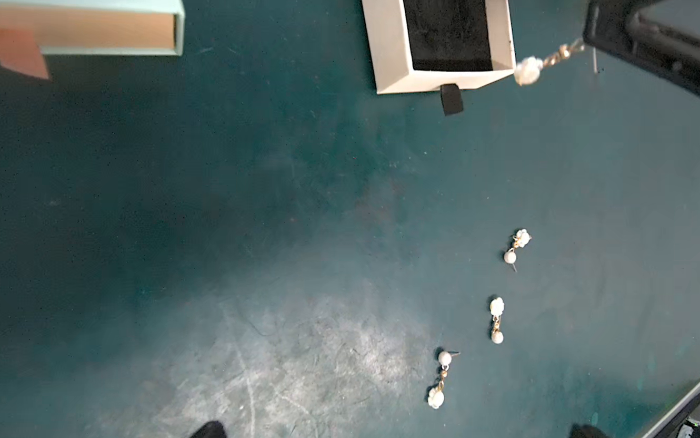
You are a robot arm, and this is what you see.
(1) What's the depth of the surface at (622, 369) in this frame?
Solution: 11.9 in
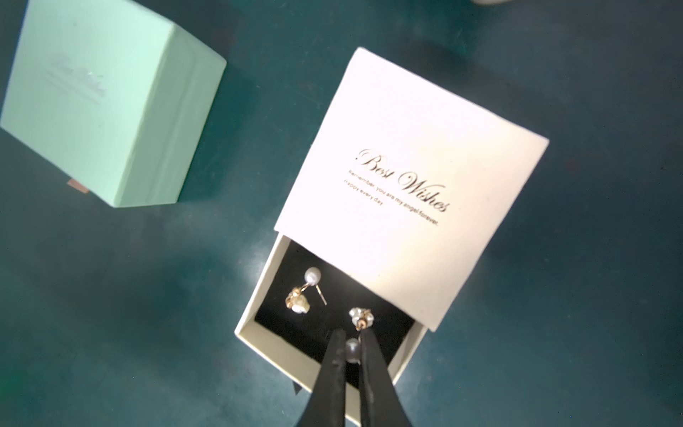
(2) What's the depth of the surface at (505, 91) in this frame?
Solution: 4.8 in
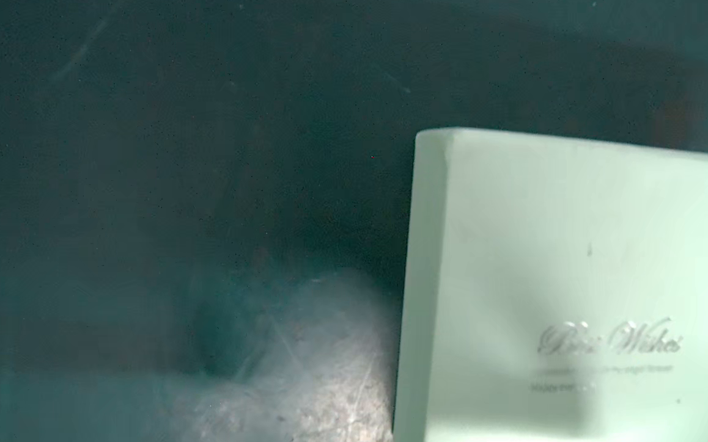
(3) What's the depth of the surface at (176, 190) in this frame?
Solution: 4.4 in
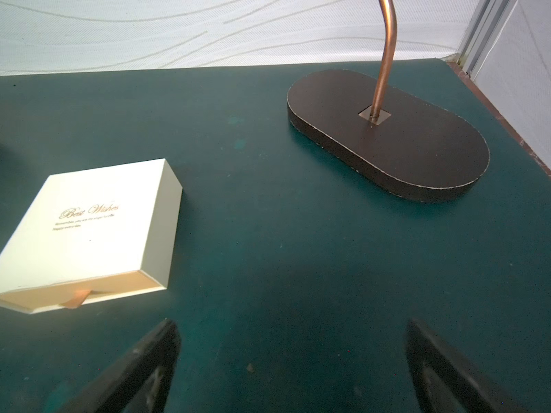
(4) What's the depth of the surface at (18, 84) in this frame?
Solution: 14.9 in
